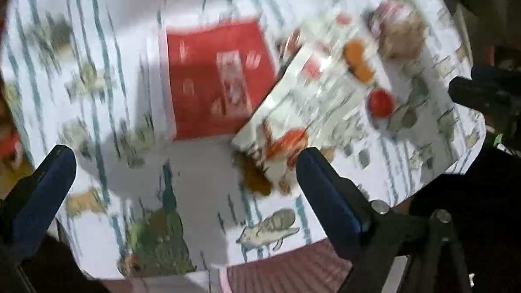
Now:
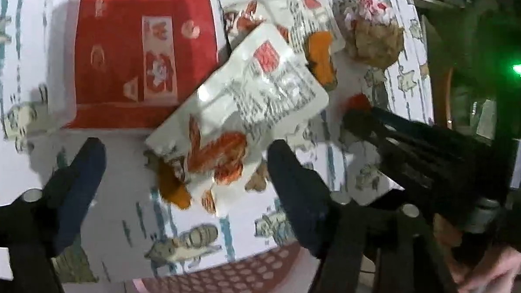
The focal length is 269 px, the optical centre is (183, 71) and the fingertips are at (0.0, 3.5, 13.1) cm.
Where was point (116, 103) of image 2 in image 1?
[207, 119]
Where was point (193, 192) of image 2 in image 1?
[271, 178]
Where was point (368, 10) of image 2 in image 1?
[387, 14]
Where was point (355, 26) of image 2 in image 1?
[383, 30]
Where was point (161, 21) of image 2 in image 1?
[230, 55]
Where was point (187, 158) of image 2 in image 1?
[264, 150]
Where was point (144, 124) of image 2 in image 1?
[229, 130]
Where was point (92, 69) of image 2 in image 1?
[185, 97]
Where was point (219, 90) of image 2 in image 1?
[281, 98]
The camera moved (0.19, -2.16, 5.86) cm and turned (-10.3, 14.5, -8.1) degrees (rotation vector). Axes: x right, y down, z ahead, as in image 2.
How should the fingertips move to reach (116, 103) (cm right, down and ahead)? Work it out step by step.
Same point in image 1: (207, 119)
Lens distortion: small
With the camera's turn undone = (207, 119) rotated by (10.3, -14.5, 8.1) degrees = (135, 68)
Parallax in y = 68 − 103 = -35 px
Pixels from centre = 68 − 71 = -3 px
Depth = (focal length × move down − pixels from centre × move ahead) ÷ parallax = (269 × (-2.16) − (-3) × 5.86) ÷ (-35) = (-581.04 − (-17.58)) ÷ (-35) = -563.46 ÷ (-35) = 16.1 cm
Right of the camera = (x − centre x) × depth ÷ focal length = (116 − 183) × 16.1 ÷ 269 = -4.0 cm
Down from the camera = (y − centre y) × depth ÷ focal length = (103 − 71) × 16.1 ÷ 269 = 1.9 cm
Offset = (right, down, depth) − fingertips = (-4.0, 1.9, 16.1) − (0.0, 3.5, 13.1) = (-4.0, -1.6, 3.0) cm
If I closed now, would that point be between the fingertips? no
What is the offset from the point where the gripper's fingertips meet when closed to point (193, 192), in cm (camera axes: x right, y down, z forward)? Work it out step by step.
Same point in image 1: (271, 178)
Lens distortion: large, but it has little effect on this depth
With the camera's turn undone = (271, 178) rotated by (10.3, -14.5, 8.1) degrees = (186, 128)
Parallax in y = 128 − 192 = -64 px
Pixels from centre = 128 − 71 = 57 px
Depth = (focal length × move down − pixels from centre × move ahead) ÷ parallax = (269 × (-2.16) − 57 × 5.86) ÷ (-64) = (-581.04 − 334.02) ÷ (-64) = -915.06 ÷ (-64) = 14.3 cm
Right of the camera ≈ 0.6 cm
Down from the camera ≈ 7.0 cm
Offset = (right, down, depth) − fingertips = (0.6, 7.0, 14.3) − (0.0, 3.5, 13.1) = (0.6, 3.5, 1.2) cm
If I closed now, would that point be between the fingertips? no
